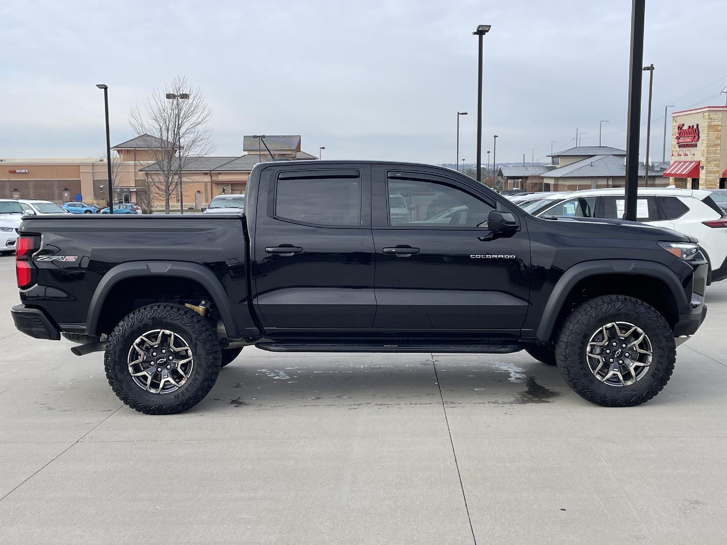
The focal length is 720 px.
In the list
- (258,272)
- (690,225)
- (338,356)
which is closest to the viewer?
(258,272)

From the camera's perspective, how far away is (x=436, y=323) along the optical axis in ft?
18.5

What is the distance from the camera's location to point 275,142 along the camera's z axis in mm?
71125

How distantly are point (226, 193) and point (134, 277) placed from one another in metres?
66.6

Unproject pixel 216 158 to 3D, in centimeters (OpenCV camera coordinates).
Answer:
(-1561, -1213, 7594)

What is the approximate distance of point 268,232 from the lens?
5.62 metres

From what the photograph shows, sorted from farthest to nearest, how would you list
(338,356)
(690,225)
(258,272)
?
1. (690,225)
2. (338,356)
3. (258,272)

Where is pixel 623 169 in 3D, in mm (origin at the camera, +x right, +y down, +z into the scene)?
(22174, -8773, 60969)

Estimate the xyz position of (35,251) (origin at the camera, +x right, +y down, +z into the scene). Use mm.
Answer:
(-2560, -165, 5586)

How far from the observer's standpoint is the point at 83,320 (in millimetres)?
5629

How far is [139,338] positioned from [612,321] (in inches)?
145

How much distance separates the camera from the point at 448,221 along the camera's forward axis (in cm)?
573

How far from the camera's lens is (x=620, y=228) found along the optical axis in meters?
5.70

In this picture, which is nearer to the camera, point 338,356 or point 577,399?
point 577,399

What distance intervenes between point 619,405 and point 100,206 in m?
76.5

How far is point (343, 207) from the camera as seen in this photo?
5750mm

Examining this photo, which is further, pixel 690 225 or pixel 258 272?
pixel 690 225

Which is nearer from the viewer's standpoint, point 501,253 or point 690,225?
point 501,253

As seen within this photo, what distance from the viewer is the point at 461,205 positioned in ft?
18.9

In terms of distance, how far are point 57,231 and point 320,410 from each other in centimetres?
249

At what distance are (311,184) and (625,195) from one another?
5767 mm

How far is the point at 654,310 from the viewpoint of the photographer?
5.61 m

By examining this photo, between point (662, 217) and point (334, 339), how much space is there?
7.14 metres
